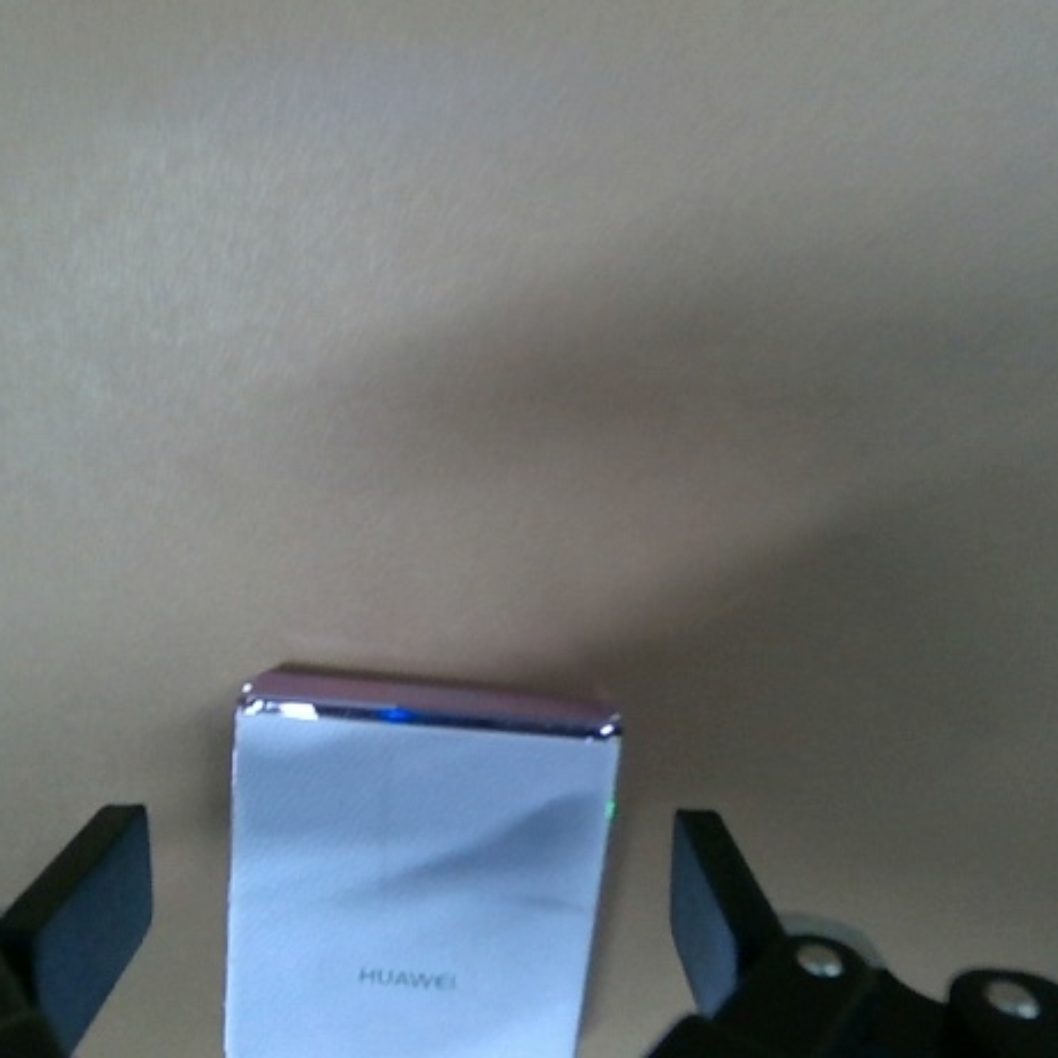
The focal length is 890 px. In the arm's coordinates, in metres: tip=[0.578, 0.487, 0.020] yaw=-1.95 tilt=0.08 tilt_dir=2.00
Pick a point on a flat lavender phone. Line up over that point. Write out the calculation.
Flat lavender phone: pixel (422, 877)
Spot straight below the gripper: (423, 819)
Error right in the picture ≈ -0.001 m
Error up in the picture ≈ -0.013 m
Picture right, in the arm's axes = (cos(yaw), sin(yaw)) = (cos(-1.95), sin(-1.95)) = (-0.370, -0.929)
Picture up, in the arm's axes = (-sin(yaw), cos(yaw)) = (0.929, -0.370)
Move = error right × picture right + error up × picture up = -0.001 × (-0.370, -0.929) + (-0.013) × (0.929, -0.370) = (-0.012, 0.006) m
New position = tip + move = (0.578, 0.487) + (-0.012, 0.006) = (0.566, 0.493) m
Distance to move = √((-0.012)² + 0.006²) = 0.013 m
Lined up before the move (within 0.02 m)? 0.013 < 0.02, so yes
